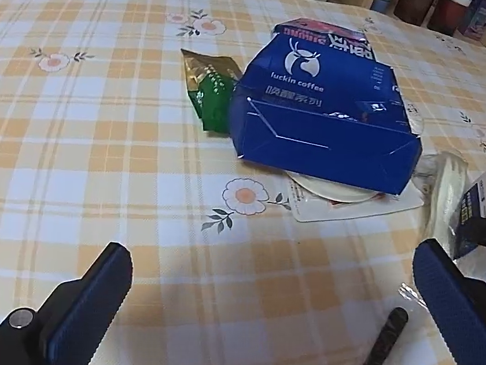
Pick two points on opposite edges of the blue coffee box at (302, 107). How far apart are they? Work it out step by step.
Real size ≈ 13.3 cm
Opposite edges: (235, 88), (419, 140)
Size in pixels = sqrt((419 - 235)^2 + (140 - 88)^2) = 191 px
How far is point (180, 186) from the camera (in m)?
0.231
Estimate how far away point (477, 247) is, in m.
0.214
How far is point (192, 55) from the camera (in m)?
0.317
